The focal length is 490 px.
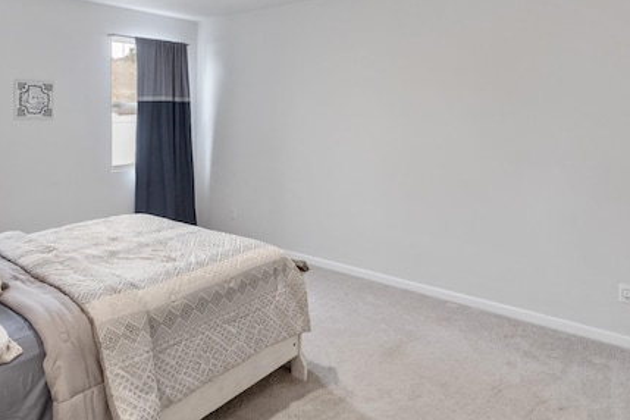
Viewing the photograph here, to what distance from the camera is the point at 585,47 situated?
119 inches

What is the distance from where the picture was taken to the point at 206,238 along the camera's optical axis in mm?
2660

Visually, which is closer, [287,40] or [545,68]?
[545,68]

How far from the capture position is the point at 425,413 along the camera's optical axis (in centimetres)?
239

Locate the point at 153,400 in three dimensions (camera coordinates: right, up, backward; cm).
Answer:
(-58, -68, -177)

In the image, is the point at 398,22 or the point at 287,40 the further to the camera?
the point at 287,40

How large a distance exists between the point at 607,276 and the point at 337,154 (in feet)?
6.96

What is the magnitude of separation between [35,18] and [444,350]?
13.1 ft

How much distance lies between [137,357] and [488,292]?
264 centimetres

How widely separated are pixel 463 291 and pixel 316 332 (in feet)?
4.08

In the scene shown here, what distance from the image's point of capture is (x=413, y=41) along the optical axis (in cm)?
369

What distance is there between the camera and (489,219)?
3548 mm

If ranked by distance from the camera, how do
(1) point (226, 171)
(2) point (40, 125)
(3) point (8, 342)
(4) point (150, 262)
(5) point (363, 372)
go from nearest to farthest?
(3) point (8, 342) < (4) point (150, 262) < (5) point (363, 372) < (2) point (40, 125) < (1) point (226, 171)

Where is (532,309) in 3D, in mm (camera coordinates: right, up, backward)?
(1450, -655, -3463)

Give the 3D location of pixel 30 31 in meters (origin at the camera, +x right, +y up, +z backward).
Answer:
(-2.36, 1.47, -3.78)

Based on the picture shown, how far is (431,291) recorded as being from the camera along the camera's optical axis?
12.7ft

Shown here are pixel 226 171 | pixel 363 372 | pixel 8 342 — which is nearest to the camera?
pixel 8 342

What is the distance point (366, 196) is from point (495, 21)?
5.34 ft

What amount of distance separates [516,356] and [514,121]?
1488 millimetres

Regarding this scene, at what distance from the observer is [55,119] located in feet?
13.3

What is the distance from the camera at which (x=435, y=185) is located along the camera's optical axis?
3.75 m

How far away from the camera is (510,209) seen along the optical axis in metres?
3.45

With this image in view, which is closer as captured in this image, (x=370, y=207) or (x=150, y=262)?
(x=150, y=262)
